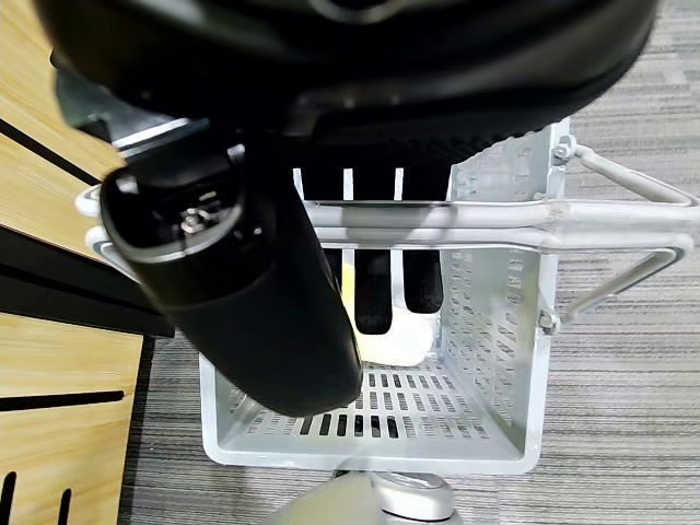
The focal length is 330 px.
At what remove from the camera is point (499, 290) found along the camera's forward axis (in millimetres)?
304

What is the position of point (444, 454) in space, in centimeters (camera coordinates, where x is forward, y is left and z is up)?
(28.8, -8.4, -15.8)

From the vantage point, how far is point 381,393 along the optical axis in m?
0.38

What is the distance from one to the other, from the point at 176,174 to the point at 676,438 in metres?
0.80

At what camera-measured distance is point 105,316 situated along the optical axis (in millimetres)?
521

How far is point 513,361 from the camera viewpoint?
28.7 centimetres

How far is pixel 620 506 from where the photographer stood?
0.52m

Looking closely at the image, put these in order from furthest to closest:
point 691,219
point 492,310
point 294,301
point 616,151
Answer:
1. point 616,151
2. point 492,310
3. point 691,219
4. point 294,301

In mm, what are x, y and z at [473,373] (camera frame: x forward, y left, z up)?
(367, -139, -112)

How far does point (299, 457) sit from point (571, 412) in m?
0.53

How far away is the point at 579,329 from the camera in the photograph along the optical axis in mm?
610

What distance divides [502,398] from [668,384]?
0.49m

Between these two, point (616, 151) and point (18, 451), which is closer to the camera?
point (18, 451)

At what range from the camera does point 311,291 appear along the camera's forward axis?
0.07 m

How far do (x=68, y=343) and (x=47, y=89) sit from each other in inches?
13.99

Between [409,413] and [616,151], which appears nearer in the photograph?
[409,413]

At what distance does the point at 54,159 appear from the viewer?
17.81 inches
